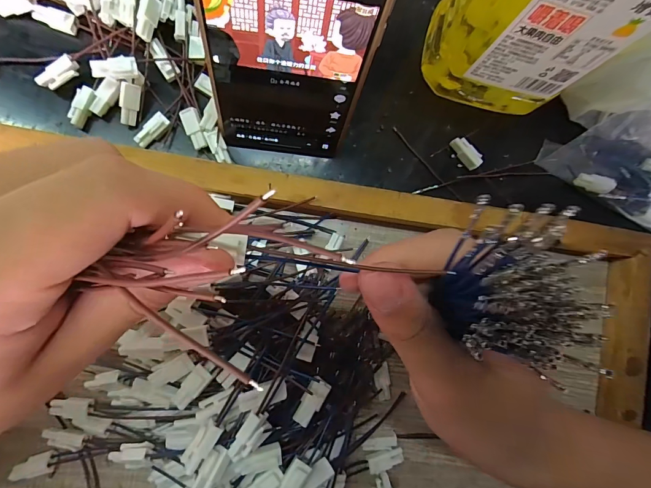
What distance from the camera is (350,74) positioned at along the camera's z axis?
0.177 m

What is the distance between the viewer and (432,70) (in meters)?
0.256

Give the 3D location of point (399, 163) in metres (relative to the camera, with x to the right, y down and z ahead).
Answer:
(0.053, -0.059, 0.257)

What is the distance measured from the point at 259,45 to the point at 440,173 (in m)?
0.155

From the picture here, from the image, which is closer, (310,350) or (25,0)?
(310,350)

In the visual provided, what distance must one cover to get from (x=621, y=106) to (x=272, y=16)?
9.31 inches

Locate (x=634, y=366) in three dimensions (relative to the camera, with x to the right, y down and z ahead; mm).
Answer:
(219, 87, 253)

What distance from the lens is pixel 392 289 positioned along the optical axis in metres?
0.128

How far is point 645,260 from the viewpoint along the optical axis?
263 mm

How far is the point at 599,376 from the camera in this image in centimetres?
26.4

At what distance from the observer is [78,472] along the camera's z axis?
0.206m

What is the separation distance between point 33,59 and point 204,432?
26.2 centimetres

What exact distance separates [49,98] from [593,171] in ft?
1.281

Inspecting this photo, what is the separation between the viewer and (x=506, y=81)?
0.227 metres

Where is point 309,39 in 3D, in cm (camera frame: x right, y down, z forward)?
(-0.8, -9.1, 15.8)

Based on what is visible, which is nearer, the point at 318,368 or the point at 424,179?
the point at 318,368

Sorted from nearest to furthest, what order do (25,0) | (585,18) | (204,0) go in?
(204,0) → (585,18) → (25,0)

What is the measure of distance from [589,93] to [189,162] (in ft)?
0.915

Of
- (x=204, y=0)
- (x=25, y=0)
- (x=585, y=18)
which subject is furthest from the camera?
(x=25, y=0)

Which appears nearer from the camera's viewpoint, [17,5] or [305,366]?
[305,366]

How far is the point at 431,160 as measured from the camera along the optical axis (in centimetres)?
26.1

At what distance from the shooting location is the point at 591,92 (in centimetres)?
25.5

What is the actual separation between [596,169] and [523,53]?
0.129 metres
